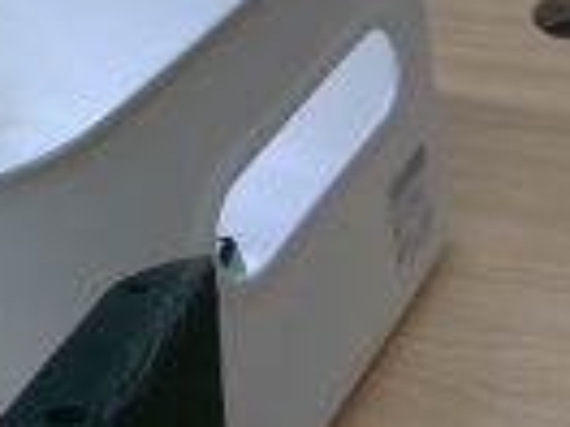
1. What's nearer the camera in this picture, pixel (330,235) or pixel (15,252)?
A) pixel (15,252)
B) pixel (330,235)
A
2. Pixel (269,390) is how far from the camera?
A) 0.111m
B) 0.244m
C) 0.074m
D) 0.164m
B
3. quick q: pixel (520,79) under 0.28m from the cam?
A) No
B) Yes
A
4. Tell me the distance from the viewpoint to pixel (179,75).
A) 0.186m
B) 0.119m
A
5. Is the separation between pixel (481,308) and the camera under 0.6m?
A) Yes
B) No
A
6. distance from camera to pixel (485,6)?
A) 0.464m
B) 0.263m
A
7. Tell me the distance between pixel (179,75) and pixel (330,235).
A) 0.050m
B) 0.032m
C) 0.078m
C
